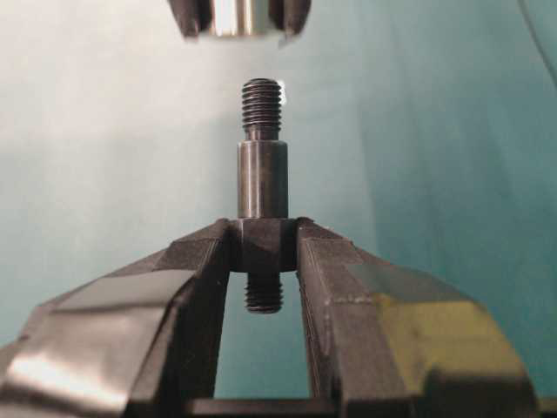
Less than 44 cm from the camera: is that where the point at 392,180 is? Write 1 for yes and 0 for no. 1
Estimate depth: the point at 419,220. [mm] About 227 mm from the camera.
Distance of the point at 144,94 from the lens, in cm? 27 cm.
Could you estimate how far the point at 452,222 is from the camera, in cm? I'd say 22 cm.
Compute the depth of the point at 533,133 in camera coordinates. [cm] The point at 533,133 sits about 24 cm away.
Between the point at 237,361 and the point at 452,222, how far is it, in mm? It comes to 100 mm.
